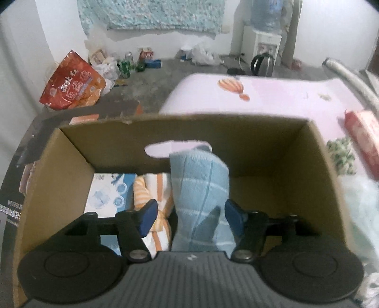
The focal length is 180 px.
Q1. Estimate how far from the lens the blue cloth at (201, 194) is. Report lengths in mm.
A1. 184

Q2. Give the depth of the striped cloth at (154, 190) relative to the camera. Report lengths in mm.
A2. 206

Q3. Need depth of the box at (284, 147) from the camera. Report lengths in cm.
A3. 19.2

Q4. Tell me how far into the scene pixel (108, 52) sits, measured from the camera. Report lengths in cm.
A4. 125.9

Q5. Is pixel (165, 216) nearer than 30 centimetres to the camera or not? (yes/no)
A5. yes

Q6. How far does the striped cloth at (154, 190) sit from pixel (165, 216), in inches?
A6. 1.4

